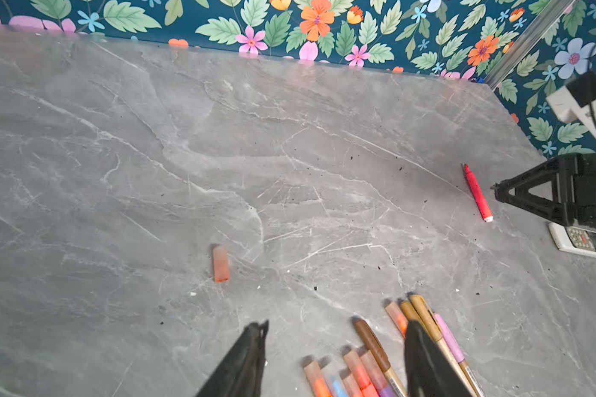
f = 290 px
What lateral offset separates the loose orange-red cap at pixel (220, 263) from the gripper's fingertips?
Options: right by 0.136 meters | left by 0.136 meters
left by 0.136 meters
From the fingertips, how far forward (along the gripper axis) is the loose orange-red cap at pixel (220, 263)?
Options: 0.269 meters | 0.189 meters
0.189 meters
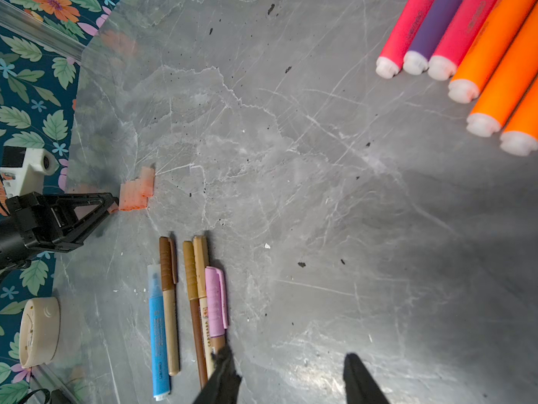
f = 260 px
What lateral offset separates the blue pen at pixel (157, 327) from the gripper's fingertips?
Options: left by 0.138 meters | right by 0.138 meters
left by 0.138 meters
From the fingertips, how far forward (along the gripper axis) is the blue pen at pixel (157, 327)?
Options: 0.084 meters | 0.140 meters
0.140 meters
